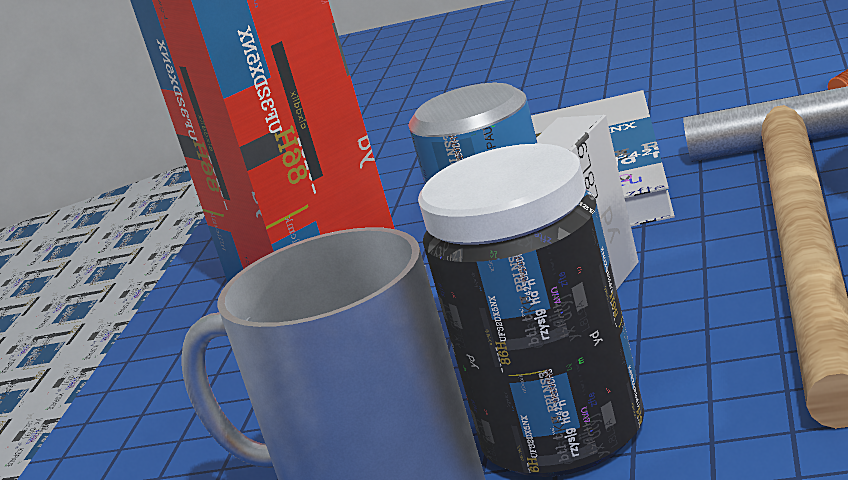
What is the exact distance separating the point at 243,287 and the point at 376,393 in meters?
0.080

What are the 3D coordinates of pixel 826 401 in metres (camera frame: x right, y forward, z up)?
(0.157, 0.568, -0.063)

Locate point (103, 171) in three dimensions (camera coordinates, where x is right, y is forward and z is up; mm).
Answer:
(-819, 3706, 175)

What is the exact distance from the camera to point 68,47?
358.6cm

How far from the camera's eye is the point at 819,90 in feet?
2.999

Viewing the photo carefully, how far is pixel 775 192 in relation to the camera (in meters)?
0.743

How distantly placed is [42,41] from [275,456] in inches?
124.77

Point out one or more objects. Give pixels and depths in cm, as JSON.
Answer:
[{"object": "mug", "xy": [339, 364], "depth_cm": 53.7}]

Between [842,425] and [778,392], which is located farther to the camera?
[778,392]

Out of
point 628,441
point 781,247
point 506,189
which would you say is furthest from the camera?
point 781,247

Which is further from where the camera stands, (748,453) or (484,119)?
(484,119)

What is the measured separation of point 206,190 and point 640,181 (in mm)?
245

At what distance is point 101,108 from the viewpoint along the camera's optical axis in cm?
365.6

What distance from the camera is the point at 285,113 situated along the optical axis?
0.785 meters

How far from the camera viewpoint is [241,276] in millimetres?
587

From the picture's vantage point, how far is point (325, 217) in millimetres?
811

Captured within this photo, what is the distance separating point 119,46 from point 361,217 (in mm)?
2926

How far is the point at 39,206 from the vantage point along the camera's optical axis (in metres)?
3.684
